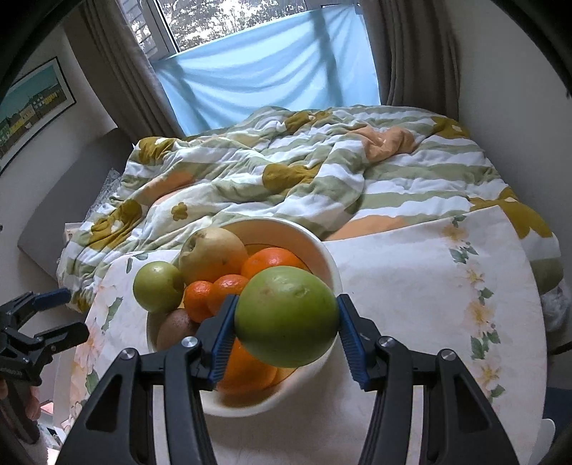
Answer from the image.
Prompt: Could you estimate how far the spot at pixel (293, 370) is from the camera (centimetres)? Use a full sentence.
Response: The distance between the lens and the spot at pixel (293, 370) is 16 centimetres.

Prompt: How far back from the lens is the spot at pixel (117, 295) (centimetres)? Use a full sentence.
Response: The distance from the camera to the spot at pixel (117, 295) is 28 centimetres.

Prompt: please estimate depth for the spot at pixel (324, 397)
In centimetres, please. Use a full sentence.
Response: The spot at pixel (324, 397) has a depth from the camera of 14 centimetres.

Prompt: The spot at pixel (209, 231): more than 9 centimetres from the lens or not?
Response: Yes.

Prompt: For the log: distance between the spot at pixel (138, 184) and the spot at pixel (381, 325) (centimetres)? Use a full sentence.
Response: From the spot at pixel (138, 184) to the spot at pixel (381, 325) it is 113 centimetres.

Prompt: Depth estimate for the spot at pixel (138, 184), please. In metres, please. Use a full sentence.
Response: From where the picture was taken, the spot at pixel (138, 184) is about 0.87 metres away.

